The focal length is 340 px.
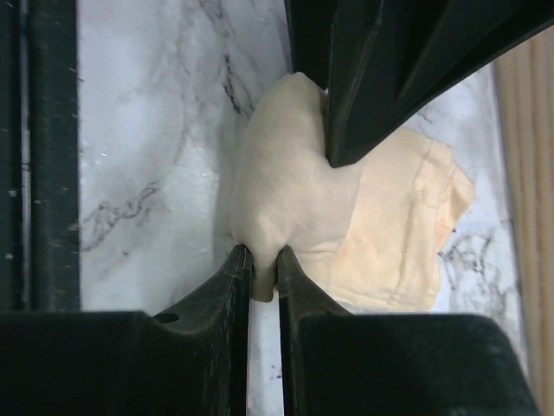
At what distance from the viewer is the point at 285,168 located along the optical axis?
0.13 metres

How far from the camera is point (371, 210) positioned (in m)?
0.17

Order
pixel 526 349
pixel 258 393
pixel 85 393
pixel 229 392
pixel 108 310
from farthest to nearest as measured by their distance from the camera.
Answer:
1. pixel 526 349
2. pixel 258 393
3. pixel 108 310
4. pixel 229 392
5. pixel 85 393

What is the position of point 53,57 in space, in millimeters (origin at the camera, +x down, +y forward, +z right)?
(-66, 145, -98)

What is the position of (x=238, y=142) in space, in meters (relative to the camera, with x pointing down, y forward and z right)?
(-0.034, 0.170, -0.021)

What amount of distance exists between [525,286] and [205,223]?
223 millimetres

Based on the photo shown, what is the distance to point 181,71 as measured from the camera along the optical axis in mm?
162

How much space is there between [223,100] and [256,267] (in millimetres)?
86

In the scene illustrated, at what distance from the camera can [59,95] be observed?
14.5 centimetres

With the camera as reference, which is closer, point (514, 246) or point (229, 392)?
point (229, 392)

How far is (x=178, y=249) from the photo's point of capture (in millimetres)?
155

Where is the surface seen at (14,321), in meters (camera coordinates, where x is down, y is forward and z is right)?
(0.011, 0.034, -0.027)

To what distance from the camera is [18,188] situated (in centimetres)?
13.6

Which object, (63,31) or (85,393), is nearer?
(85,393)

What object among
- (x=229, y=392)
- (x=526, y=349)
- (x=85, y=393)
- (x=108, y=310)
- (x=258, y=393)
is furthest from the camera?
(x=526, y=349)

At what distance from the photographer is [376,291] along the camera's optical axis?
16.9 cm

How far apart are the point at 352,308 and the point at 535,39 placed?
0.21 metres

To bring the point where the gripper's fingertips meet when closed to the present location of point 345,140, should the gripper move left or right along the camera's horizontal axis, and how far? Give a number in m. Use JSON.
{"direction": "right", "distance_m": 0.031}

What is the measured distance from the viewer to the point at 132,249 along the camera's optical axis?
148mm

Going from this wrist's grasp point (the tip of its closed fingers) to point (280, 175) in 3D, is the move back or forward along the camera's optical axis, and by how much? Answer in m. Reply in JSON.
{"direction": "back", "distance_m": 0.019}

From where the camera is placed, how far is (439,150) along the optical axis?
0.18 metres

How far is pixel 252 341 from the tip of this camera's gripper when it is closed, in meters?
0.05

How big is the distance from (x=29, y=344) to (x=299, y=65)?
0.521 feet

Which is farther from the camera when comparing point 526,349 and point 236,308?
point 526,349

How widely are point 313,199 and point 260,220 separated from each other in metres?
0.02

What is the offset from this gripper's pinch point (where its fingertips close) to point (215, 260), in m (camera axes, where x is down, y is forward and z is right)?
(0.004, 0.011, -0.024)

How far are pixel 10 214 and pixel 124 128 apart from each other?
5.6 centimetres
